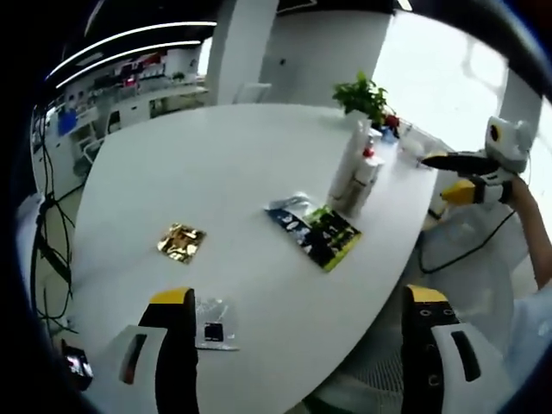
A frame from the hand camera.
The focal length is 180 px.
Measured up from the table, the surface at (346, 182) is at 72 millimeters.
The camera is 223 millimeters above the table.
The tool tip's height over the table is 104 millimeters.
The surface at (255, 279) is 0 millimeters above the table.
